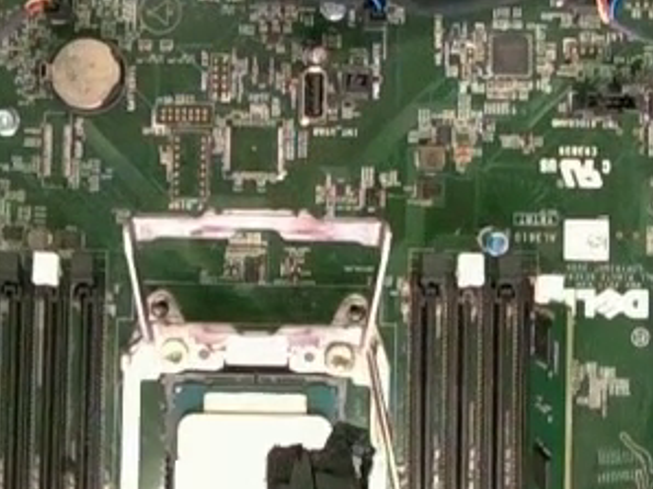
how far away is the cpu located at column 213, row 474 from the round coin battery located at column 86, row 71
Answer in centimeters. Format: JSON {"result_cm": 11.8}
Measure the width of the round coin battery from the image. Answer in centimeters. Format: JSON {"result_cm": 2.2}
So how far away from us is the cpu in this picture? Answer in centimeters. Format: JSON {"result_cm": 24.0}
